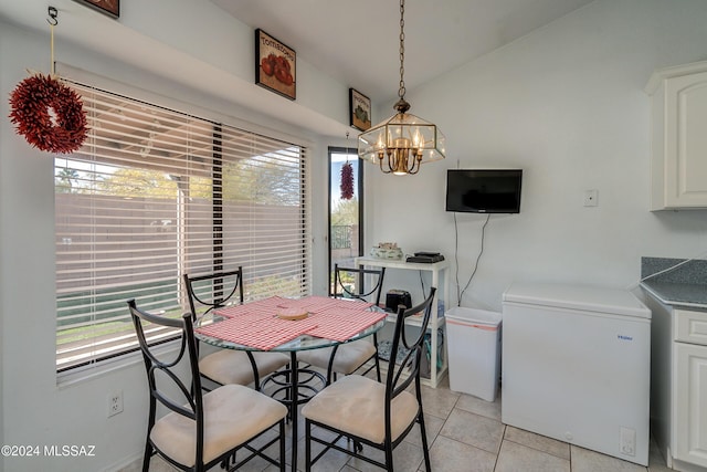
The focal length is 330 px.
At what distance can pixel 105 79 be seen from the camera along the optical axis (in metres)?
1.74

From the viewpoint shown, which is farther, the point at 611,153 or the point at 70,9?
the point at 611,153

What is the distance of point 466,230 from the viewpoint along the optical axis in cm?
296

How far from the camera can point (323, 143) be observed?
3256 millimetres

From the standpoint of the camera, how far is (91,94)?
172 cm

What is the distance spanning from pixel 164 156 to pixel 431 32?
2.00m

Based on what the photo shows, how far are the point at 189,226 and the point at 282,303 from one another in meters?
0.80

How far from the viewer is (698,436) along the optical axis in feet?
5.43

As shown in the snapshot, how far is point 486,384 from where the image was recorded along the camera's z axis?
2443 millimetres

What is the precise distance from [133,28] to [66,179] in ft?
2.61

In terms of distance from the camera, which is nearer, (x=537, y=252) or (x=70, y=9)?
(x=70, y=9)

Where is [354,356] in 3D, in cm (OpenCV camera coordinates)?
(0, 79, 217)

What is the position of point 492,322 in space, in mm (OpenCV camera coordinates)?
(1025, 637, 2453)

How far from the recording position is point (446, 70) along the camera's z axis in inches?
117

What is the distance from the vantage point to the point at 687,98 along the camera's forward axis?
73.9 inches

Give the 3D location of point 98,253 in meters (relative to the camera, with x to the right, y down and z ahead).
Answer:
(-1.35, 0.09, 1.76)

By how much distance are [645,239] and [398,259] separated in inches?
68.9

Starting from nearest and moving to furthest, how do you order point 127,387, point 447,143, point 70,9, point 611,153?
point 70,9 < point 127,387 < point 611,153 < point 447,143

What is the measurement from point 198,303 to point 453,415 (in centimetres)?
190

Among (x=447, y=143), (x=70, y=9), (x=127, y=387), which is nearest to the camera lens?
(x=70, y=9)

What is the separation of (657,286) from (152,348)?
3.15 meters

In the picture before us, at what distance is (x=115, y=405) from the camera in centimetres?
176

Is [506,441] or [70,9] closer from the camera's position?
[70,9]
